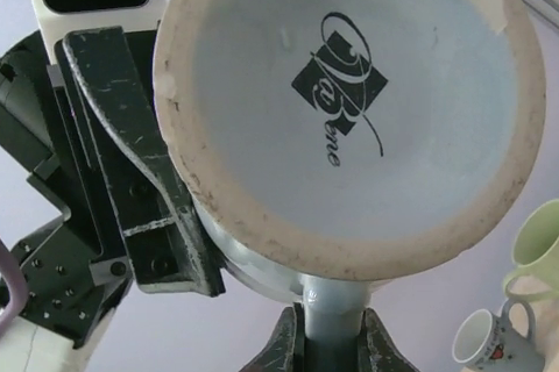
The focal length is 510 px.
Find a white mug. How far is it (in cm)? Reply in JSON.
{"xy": [352, 81], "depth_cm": 10.2}
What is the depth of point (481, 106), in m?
0.102
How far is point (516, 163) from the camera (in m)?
0.101
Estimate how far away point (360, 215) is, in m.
0.098
